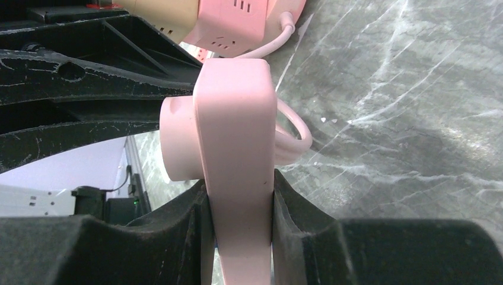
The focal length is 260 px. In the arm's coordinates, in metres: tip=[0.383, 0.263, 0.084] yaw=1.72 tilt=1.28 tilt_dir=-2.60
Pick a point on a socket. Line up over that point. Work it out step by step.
Socket: pixel (172, 24)
Where the gripper would land: (328, 179)
Gap right in the image: about -0.046 m
Gap up in the image: about 0.110 m
Image right, in the arm's axes = (cos(yaw), sin(yaw)) = (cos(1.72), sin(1.72)) = (-0.149, 0.989)
Image up, in the arm's axes = (-sin(yaw), cos(yaw)) = (-0.989, -0.149)
Move = gap right * image right + gap up * image up = -0.046 * (-0.149, 0.989) + 0.110 * (-0.989, -0.149) = (-0.102, -0.062) m
Goal = tip + move = (0.383, 0.263) + (-0.102, -0.062) = (0.281, 0.201) m
Distance to move = sqrt((-0.102)^2 + (-0.062)^2) = 0.119 m
Lined up to begin with (within 0.02 m)? 0.119 >= 0.02, so no
